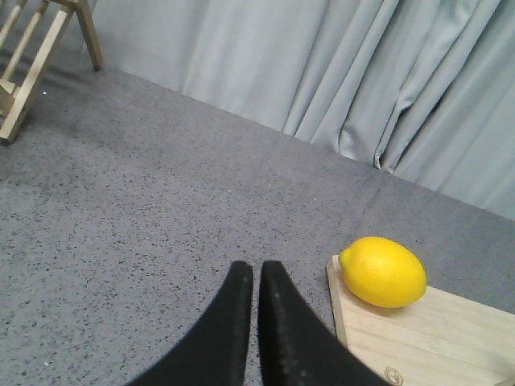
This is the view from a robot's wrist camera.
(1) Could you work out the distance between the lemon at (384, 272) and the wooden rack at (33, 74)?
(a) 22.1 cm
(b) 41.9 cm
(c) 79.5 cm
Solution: (b) 41.9 cm
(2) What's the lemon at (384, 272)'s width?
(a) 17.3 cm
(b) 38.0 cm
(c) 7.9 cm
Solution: (c) 7.9 cm
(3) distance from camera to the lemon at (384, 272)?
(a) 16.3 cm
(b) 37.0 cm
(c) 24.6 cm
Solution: (b) 37.0 cm
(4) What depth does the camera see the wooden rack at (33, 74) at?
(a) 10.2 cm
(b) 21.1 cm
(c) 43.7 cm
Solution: (c) 43.7 cm
